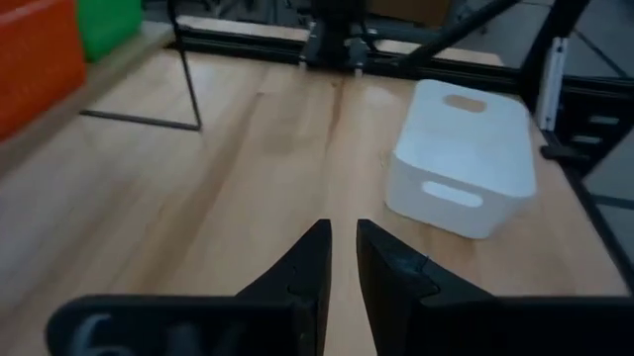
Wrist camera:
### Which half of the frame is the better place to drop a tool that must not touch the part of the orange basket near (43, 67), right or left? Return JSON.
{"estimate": "right"}

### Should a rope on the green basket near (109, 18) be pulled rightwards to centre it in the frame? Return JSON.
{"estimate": "yes"}

